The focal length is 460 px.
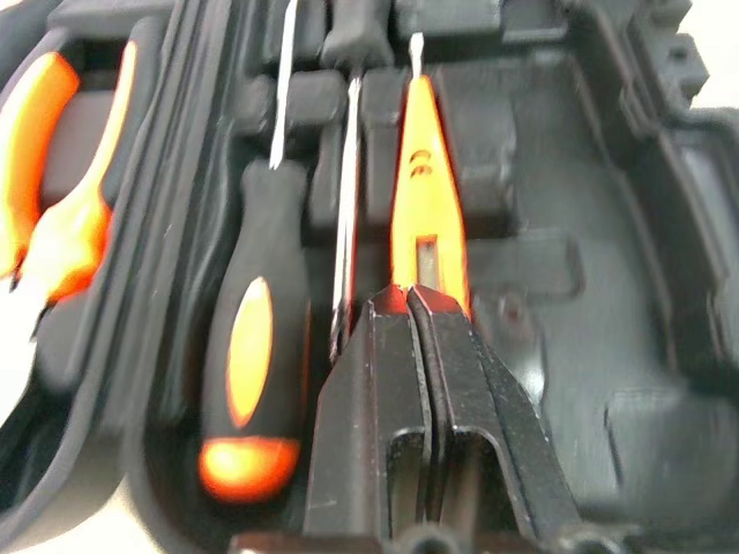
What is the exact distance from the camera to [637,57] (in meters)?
0.13

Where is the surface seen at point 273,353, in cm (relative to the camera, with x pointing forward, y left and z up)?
(9.8, 2.1, -1.6)

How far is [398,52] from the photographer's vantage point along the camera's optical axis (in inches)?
6.09

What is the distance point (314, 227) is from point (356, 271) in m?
0.02

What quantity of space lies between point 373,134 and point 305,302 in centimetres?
5.3

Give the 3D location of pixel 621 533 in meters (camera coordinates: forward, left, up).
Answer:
(0.090, -0.050, -0.051)

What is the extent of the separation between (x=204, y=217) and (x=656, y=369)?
0.385 feet

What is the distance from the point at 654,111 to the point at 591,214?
1.21 inches

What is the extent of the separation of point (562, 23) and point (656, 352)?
0.362 ft

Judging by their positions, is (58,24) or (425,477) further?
(58,24)

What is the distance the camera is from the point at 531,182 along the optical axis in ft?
0.43

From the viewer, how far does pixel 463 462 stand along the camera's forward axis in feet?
0.21

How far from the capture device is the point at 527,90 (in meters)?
0.15

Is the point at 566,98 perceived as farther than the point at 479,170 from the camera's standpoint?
Yes

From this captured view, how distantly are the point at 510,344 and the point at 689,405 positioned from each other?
0.05 meters

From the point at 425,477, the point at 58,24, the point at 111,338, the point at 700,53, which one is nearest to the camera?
the point at 425,477

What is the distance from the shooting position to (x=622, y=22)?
5.30 inches

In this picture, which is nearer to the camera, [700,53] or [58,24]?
[700,53]

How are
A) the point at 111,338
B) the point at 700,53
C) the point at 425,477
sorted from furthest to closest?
the point at 700,53 > the point at 111,338 > the point at 425,477

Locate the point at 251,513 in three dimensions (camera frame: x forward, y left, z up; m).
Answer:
(0.094, 0.025, -0.049)

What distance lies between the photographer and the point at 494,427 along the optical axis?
0.06m

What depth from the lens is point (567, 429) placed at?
0.10 m

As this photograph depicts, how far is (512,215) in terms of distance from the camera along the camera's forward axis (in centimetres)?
12.1
